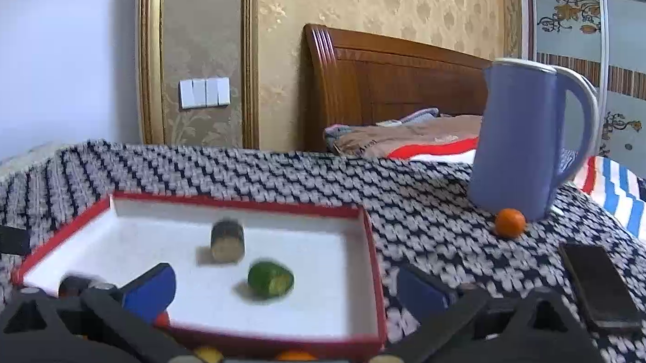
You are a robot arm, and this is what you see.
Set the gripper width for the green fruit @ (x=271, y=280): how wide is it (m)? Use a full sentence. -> The real-world width of the green fruit @ (x=271, y=280) is close to 0.040 metres.
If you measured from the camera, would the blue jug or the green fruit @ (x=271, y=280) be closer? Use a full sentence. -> Comparing the blue jug with the green fruit @ (x=271, y=280), the nearer to the camera is the green fruit.
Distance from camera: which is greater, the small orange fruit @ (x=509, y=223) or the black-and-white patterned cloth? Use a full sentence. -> Looking at the small orange fruit @ (x=509, y=223) and the black-and-white patterned cloth, the one further back is the black-and-white patterned cloth.
